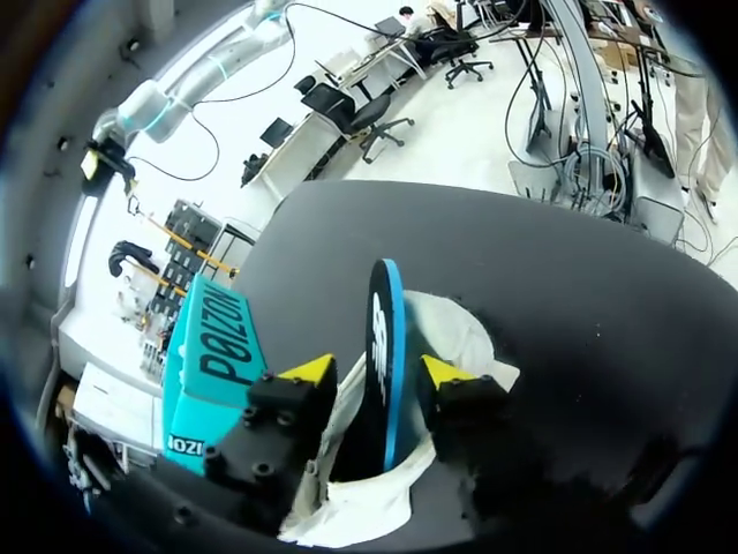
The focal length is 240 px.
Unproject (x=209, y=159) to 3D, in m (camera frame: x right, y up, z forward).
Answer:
(-1.895, 1.298, 2.114)

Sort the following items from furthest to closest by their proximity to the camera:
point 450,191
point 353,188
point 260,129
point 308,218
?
point 260,129 > point 308,218 > point 353,188 > point 450,191

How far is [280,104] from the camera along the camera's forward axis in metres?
2.312

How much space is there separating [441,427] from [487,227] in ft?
0.736

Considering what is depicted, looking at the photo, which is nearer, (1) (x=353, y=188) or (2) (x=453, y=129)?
(1) (x=353, y=188)

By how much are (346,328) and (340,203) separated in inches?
11.22

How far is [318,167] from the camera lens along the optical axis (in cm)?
299.7

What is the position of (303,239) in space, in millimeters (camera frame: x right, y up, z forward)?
(-154, 73, 522)

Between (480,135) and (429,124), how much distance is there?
0.690 meters

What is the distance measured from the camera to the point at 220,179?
89.68 inches

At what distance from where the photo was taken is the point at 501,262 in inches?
8.44

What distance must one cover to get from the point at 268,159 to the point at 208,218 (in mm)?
894

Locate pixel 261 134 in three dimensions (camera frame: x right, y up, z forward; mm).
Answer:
(-1341, 1648, 2345)

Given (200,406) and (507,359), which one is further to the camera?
(200,406)

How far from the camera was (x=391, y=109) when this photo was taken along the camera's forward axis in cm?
276.6

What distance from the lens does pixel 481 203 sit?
0.859 ft

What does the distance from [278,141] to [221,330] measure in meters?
2.649

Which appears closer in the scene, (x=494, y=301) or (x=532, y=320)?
(x=532, y=320)

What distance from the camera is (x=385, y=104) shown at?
1.843 metres

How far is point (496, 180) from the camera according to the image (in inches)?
46.70

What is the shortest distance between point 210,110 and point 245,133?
1.916 ft

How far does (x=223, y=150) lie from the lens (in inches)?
85.28

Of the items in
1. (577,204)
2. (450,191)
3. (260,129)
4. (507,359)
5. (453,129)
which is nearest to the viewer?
(507,359)
